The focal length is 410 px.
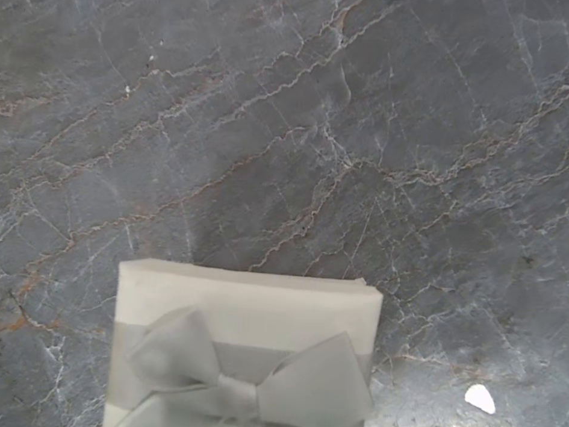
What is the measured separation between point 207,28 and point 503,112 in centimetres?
11.9

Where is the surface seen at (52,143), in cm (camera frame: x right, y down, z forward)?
(-9.4, -2.6, 18.4)

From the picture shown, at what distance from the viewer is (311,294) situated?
0.11 meters

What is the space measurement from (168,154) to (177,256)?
0.04 metres

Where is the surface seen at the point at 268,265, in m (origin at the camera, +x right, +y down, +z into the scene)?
(-0.005, 0.019, 0.163)

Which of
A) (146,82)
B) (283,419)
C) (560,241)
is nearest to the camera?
(283,419)

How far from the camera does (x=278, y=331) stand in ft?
0.37

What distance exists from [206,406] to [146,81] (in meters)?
0.12

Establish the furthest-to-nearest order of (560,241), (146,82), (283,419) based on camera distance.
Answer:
(146,82)
(560,241)
(283,419)

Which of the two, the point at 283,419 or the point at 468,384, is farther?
the point at 468,384

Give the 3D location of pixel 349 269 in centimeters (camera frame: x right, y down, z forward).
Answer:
(2.6, 2.0, 15.6)

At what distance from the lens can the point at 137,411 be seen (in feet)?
0.37

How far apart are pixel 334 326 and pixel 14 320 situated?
0.484 feet

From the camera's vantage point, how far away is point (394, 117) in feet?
0.51

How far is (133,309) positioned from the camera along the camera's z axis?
121 mm

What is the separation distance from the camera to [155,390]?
0.11 m

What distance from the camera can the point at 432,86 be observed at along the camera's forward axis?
152mm

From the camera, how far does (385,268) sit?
6.03 inches

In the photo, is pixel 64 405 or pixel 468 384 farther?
pixel 64 405

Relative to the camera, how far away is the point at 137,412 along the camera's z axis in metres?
0.11

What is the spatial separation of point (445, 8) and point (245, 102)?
8.3 cm

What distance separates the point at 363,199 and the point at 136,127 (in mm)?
96

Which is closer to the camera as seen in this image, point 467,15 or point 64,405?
point 467,15
